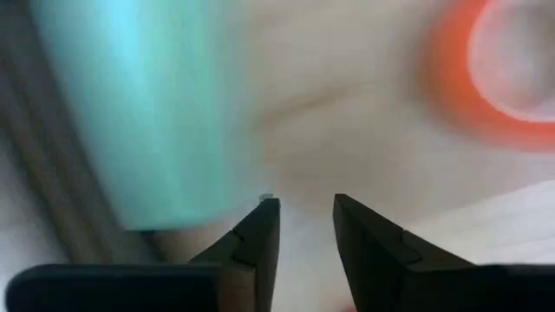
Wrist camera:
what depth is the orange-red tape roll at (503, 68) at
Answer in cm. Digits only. 9.2
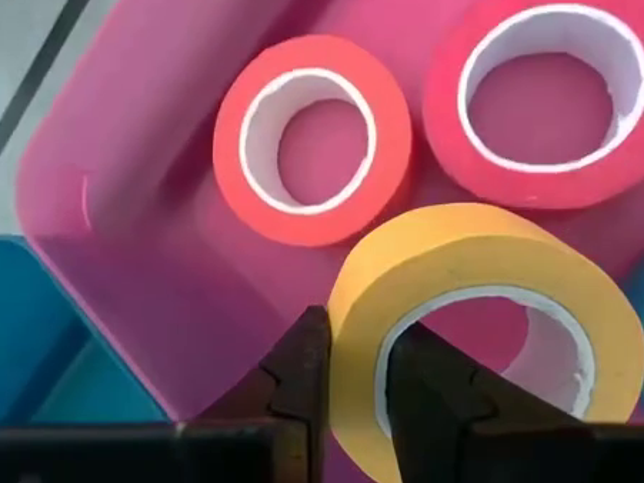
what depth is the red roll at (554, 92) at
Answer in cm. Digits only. 13.5
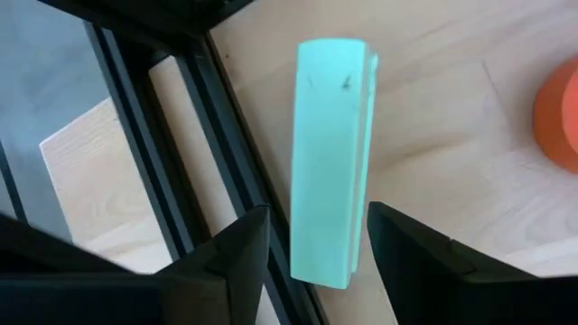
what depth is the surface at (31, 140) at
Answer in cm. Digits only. 22.5
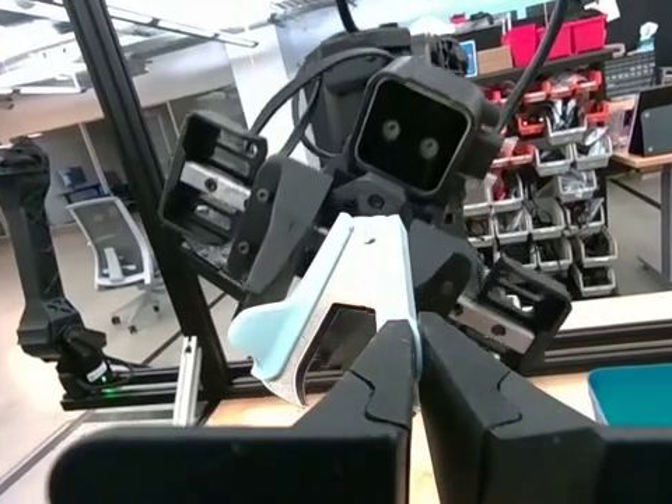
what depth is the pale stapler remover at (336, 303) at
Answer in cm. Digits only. 12.5
